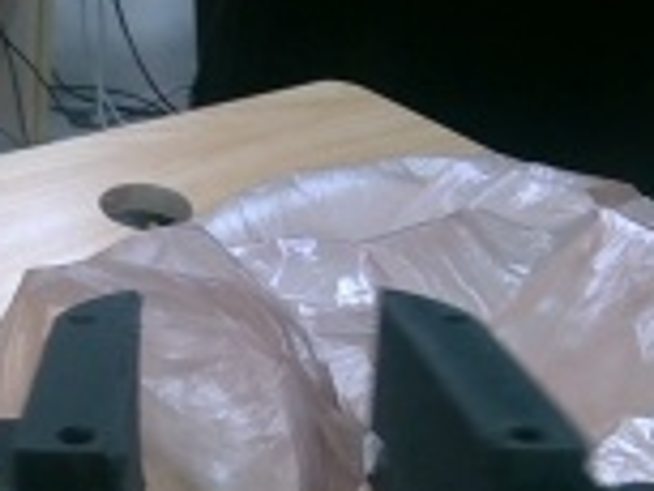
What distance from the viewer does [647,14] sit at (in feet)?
3.539

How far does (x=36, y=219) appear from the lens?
449 millimetres

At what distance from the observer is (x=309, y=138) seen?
0.599 meters

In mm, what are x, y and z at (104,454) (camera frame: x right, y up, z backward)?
(-17, -16, -70)

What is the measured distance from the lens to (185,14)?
80.37 inches

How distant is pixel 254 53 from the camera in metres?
1.520

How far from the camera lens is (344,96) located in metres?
0.671

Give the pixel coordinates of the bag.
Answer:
(626,318)

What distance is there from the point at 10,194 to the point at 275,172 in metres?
0.158

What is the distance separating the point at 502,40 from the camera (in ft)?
3.980

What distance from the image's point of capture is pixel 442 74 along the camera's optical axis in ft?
4.238

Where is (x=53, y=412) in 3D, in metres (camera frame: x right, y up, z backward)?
(-0.023, -0.014, -0.075)
